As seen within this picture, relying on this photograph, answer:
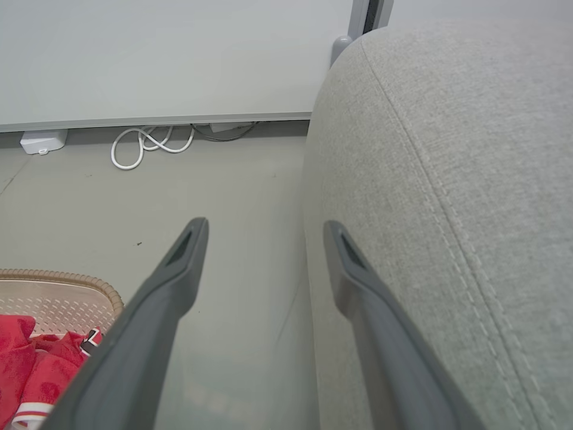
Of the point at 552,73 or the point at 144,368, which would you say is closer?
the point at 144,368

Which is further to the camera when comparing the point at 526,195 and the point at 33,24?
the point at 33,24

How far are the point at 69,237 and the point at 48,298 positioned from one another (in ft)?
0.784

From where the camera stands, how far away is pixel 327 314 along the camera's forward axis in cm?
24.4

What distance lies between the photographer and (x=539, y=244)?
0.120 metres

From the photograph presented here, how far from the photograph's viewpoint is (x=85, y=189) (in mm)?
601

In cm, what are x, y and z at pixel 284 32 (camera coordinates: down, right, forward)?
(-34.4, -0.4, 54.4)

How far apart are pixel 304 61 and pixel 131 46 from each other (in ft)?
1.107

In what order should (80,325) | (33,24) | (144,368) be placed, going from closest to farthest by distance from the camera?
1. (144,368)
2. (80,325)
3. (33,24)

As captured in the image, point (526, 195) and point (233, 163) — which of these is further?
point (233, 163)

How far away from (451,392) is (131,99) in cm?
72.7

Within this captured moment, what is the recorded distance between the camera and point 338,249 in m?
0.086

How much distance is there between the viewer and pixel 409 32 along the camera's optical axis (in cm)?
27.6

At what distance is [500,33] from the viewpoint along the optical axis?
0.249 meters

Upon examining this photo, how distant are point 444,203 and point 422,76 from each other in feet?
0.399

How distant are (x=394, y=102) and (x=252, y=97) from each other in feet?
1.591

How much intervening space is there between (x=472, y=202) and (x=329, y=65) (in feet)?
1.809

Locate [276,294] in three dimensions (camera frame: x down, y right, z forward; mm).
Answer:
(129, -18, 472)

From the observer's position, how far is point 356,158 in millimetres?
220

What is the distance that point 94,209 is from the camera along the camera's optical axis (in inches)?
22.33

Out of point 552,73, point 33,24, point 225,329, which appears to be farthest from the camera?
point 33,24

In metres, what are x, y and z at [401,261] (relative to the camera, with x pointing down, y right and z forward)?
(0.024, 0.059, 0.153)

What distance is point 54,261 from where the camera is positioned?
0.487 m
